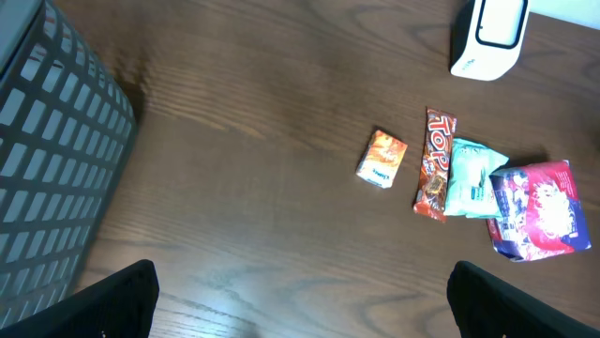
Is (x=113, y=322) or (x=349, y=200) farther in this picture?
(x=349, y=200)

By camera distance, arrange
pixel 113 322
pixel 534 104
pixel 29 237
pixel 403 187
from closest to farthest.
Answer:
pixel 113 322 → pixel 29 237 → pixel 403 187 → pixel 534 104

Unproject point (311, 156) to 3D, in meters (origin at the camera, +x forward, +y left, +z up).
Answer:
(0.476, -0.015, 0.020)

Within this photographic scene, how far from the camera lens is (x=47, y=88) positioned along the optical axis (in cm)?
24.1

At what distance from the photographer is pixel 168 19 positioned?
490 mm

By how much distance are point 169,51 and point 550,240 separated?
0.63 meters

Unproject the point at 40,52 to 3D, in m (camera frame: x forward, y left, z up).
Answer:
(0.224, 0.194, 0.087)

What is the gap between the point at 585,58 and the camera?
0.56 metres

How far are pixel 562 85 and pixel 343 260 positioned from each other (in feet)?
1.66

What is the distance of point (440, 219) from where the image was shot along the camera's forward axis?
18.44 inches

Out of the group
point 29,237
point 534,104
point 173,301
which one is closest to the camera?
point 29,237

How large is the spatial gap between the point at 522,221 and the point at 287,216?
33.5 centimetres

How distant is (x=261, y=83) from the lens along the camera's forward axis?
0.49 meters

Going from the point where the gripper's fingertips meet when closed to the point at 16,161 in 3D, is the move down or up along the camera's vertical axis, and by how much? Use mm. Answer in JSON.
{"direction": "up", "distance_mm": 39}

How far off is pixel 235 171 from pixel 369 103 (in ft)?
0.79

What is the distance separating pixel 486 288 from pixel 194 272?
16.78 inches

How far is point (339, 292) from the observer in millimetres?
449

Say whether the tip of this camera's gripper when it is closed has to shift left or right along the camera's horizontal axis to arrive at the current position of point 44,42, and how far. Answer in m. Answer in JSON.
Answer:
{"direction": "left", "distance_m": 0.191}

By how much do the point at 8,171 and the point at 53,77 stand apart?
80 millimetres

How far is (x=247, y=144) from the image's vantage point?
0.47 m

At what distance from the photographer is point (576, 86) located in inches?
21.41

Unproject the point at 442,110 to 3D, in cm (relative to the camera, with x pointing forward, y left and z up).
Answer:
(51.1, -23.8, 9.9)

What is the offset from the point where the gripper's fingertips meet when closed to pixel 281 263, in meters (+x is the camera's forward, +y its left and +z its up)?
(0.352, 0.029, -0.104)

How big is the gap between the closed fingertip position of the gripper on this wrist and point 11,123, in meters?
0.25

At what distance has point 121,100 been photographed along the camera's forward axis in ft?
1.22

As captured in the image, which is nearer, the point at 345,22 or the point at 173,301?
the point at 173,301

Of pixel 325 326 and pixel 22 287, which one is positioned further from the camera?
pixel 325 326
